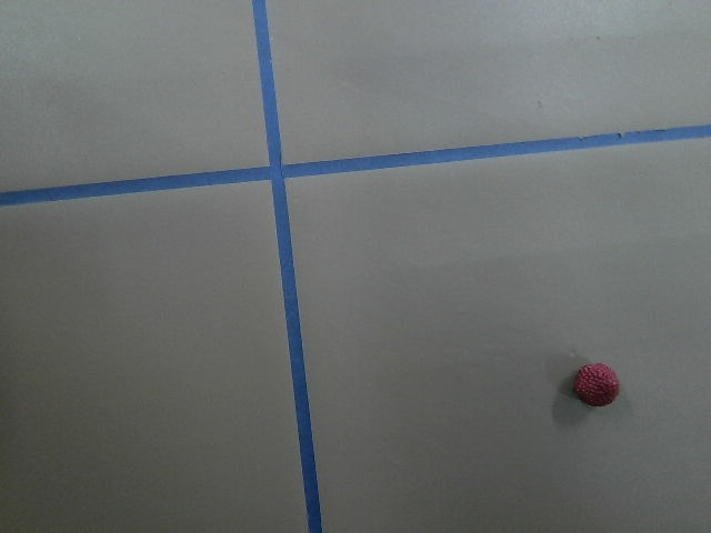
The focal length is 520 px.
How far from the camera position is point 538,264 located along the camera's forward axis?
387 millimetres

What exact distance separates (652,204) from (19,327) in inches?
18.68

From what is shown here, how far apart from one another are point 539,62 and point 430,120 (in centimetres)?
9.6

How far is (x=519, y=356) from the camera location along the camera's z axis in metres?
0.383

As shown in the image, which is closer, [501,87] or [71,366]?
[71,366]

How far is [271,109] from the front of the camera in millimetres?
381

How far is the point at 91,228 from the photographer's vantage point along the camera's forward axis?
37.0cm

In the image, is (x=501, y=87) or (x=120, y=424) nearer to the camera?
(x=120, y=424)

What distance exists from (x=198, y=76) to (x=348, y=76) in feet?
0.362

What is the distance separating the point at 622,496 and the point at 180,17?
1.586 ft

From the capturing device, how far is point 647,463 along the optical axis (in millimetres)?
384

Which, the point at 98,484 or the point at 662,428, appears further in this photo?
the point at 662,428

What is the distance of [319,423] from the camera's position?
1.222 ft

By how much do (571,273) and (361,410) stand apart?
187mm

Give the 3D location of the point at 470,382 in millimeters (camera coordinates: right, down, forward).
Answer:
(84, 83, 380)

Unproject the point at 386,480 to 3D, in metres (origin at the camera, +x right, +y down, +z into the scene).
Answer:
(0.022, 0.152, 0.373)

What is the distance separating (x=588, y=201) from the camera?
15.43 inches

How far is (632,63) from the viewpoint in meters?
0.399

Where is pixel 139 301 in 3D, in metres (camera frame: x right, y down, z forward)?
(-0.155, 0.023, 0.370)

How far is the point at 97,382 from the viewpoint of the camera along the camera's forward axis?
0.365 metres

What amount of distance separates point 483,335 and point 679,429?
0.541 ft
